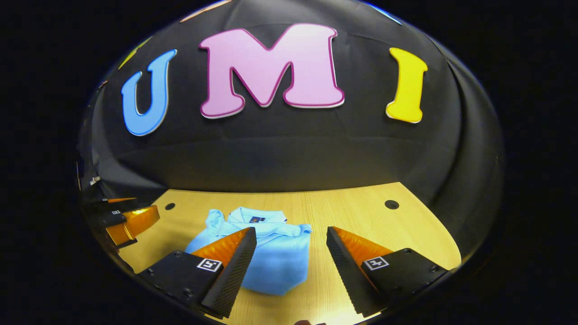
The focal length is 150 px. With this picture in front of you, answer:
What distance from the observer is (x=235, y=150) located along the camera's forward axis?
38.5cm

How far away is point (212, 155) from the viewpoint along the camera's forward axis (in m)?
0.389

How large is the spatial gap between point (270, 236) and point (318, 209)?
0.545 feet

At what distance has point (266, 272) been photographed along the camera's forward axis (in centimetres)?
21.7

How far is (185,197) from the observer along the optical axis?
460 mm

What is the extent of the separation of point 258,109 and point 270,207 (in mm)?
318

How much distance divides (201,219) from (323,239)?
0.352 meters

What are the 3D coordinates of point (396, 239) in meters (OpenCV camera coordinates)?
(0.263, 0.205, 0.240)

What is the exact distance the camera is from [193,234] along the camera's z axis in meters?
0.301

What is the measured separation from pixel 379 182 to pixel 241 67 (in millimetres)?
611

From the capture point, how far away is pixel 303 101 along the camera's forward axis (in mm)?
315

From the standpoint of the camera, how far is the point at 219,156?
1.291 feet

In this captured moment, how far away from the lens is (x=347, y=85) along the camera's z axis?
0.290m

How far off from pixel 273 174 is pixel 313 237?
23.7 cm

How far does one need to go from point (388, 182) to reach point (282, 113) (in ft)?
1.621

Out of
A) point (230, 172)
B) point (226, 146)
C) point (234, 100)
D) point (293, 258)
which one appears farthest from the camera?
point (230, 172)

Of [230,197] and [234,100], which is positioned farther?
[230,197]

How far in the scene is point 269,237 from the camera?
31.6 centimetres

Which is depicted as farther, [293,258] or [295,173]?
[295,173]

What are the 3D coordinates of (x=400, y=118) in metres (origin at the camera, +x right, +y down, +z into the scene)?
(0.350, -0.169, 0.334)

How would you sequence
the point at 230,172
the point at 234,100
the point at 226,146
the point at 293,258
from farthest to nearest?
1. the point at 230,172
2. the point at 226,146
3. the point at 234,100
4. the point at 293,258

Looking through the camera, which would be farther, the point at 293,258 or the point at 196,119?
the point at 196,119

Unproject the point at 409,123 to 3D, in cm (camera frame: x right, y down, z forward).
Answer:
(40.2, -16.5, 33.9)
